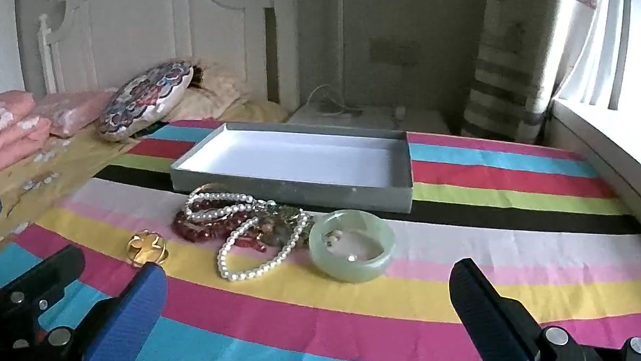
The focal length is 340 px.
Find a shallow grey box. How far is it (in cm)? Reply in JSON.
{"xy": [311, 165], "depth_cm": 46.4}
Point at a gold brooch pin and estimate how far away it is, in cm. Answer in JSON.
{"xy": [146, 247], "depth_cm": 30.6}
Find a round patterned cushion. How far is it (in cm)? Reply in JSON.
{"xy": [152, 93], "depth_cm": 93.1}
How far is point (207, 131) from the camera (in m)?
0.600
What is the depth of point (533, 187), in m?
0.394
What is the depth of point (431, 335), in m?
0.216
